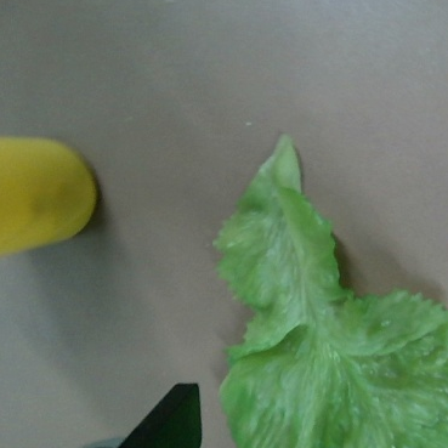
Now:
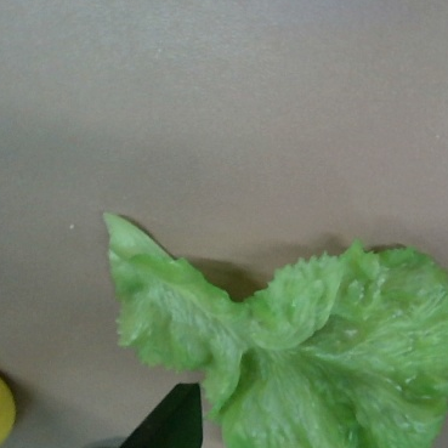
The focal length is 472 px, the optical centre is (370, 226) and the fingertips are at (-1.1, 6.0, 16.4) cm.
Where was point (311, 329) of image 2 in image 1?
[373, 351]
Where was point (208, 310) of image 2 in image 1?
[306, 271]
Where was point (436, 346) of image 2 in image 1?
out of view
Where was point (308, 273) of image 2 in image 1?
[416, 311]
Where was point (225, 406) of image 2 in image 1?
[251, 354]
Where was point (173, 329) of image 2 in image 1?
[260, 263]
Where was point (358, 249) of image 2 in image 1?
out of view
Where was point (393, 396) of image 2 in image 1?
out of view
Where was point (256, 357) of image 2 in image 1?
[303, 334]
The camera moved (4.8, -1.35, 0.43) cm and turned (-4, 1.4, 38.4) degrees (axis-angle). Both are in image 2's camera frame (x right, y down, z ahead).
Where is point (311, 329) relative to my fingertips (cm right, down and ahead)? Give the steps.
In image 1: (373, 351)
Lens distortion: small
Corrected for the turn = (373, 351) rotated by (4, -1.4, -38.4) degrees = (428, 294)
Disparity in x = 428 - 311 = 117 px
Pixels from centre = 428 - 370 = 58 px
Depth = (focal length × move right - pixels from centre × move ahead) / disparity = (472 × 4.8 - 58 × 0.43) / 117 = (2265.6 - 24.94) / 117 = 2240.66 / 117 = 19.2 cm
Right of the camera = (x - centre x) × depth / focal length = (311 - 370) × 19.2 / 472 = -2.4 cm
Down from the camera = (y - centre y) × depth / focal length = (329 - 226) × 19.2 / 472 = 4.2 cm
From the fingertips = (right, down, depth) - fingertips = (-2.4, 4.2, 19.2) - (-1.1, 6.0, 16.4) = (-1.3, -1.8, 2.8) cm
Between the fingers? no
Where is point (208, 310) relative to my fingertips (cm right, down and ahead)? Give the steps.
In image 1: (306, 271)
Lens distortion: small
Corrected for the turn = (306, 271) rotated by (4, -1.4, -38.4) degrees = (327, 274)
Disparity in x = 327 - 208 = 119 px
Pixels from centre = 327 - 370 = -43 px
Depth = (focal length × move right - pixels from centre × move ahead) / disparity = (472 × 4.8 - (-43) × 0.43) / 119 = (2265.6 - (-18.49)) / 119 = 2284.09 / 119 = 19.2 cm
Right of the camera = (x - centre x) × depth / focal length = (208 - 370) × 19.2 / 472 = -6.6 cm
Down from the camera = (y - centre y) × depth / focal length = (310 - 226) × 19.2 / 472 = 3.4 cm
From the fingertips = (right, down, depth) - fingertips = (-6.6, 3.4, 19.2) - (-1.1, 6.0, 16.4) = (-5.5, -2.6, 2.8) cm
Between the fingers? no
